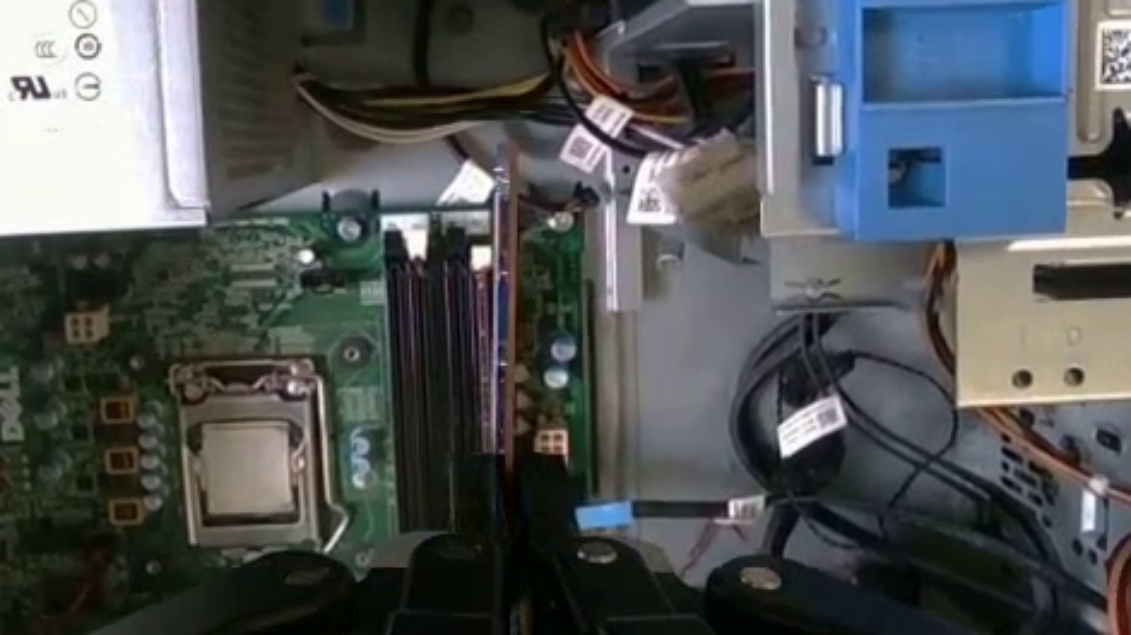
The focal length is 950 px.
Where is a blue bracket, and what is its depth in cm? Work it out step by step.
Position in the image: (939, 6)
Edges: (800, 4), (1069, 4)
Apparent span = 1069 - 800 = 269 px
Actual span ~ 4.6 cm
Depth = focal length * actual span / apparent span = 950 * 4.6 / 269 = 16.2 cm
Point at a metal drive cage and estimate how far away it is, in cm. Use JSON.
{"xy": [1011, 342], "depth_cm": 18.2}
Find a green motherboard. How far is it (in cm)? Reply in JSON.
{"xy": [27, 342], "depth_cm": 33.1}
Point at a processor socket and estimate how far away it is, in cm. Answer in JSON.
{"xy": [246, 475], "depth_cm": 33.0}
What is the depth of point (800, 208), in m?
0.18
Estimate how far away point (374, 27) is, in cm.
32.8
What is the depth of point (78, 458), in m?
0.34
